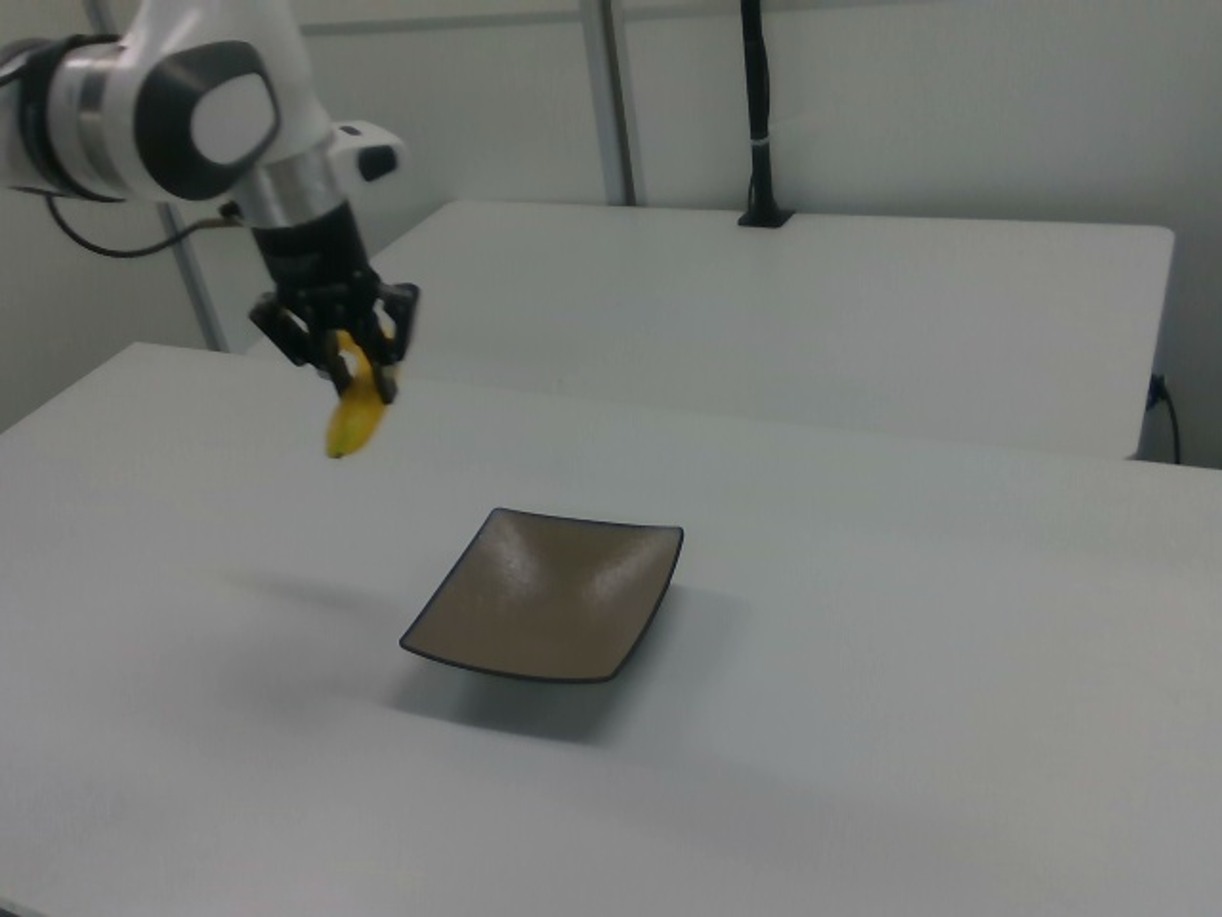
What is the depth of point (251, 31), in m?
0.742
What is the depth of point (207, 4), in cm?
71.9
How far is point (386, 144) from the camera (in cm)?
84.6
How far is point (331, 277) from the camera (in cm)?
85.9
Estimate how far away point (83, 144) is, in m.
0.706
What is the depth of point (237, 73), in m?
0.716
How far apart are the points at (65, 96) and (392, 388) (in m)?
0.332
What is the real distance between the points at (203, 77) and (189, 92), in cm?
1.5
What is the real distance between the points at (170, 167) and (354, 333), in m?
0.230
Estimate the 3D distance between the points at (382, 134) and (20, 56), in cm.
23.8
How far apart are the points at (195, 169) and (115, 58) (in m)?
0.080
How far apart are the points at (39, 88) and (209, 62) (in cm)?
10.8
